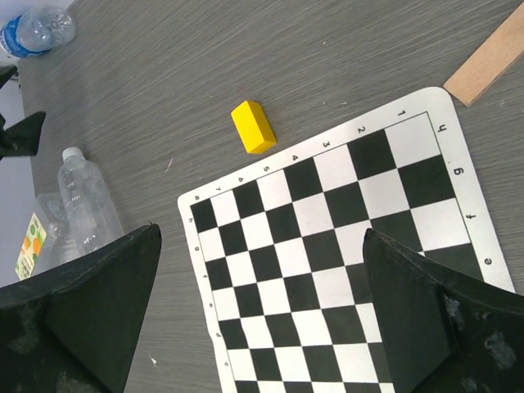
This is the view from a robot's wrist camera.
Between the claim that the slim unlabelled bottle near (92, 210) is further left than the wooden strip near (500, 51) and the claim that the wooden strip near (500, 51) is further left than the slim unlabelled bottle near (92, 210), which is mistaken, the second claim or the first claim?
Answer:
the second claim
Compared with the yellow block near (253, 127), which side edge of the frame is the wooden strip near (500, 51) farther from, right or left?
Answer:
left
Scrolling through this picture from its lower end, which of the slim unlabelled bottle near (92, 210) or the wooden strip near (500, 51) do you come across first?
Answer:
the slim unlabelled bottle
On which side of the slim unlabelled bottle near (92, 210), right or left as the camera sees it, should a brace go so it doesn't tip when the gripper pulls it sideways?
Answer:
right
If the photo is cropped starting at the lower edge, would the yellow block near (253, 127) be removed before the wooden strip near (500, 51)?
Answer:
yes
